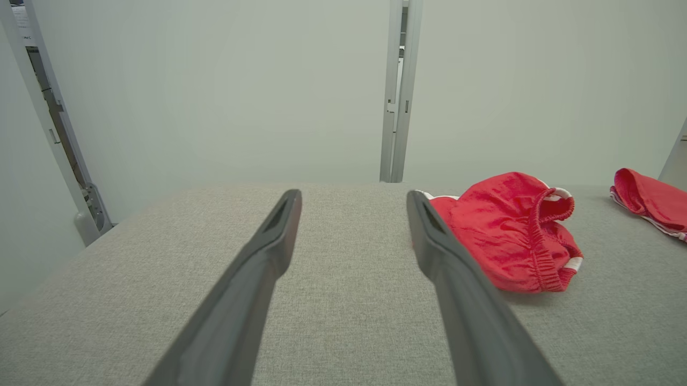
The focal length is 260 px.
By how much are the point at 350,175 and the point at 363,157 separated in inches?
2.86

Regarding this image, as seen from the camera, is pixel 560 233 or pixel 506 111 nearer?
pixel 560 233

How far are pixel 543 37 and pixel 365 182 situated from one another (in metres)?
0.644

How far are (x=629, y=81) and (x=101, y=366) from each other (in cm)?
128.6

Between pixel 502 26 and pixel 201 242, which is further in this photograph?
pixel 502 26

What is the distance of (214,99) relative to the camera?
764 mm

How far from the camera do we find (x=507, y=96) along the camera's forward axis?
0.761 metres

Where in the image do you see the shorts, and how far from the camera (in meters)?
[509, 231], 0.295 meters

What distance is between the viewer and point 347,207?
1.434ft

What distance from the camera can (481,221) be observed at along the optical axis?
0.308m

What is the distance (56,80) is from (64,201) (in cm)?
39.6

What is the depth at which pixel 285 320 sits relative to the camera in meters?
0.251

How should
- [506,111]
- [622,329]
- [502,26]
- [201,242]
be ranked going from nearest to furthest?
[622,329]
[201,242]
[502,26]
[506,111]

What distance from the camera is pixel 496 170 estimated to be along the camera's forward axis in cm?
85.3

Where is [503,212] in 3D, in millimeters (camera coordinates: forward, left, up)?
(342, -211, -36)

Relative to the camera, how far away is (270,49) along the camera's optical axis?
70.8 cm

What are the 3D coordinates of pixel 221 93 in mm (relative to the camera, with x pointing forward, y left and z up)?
(756, 353, 266)

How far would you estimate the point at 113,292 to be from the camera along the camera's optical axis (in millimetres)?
280
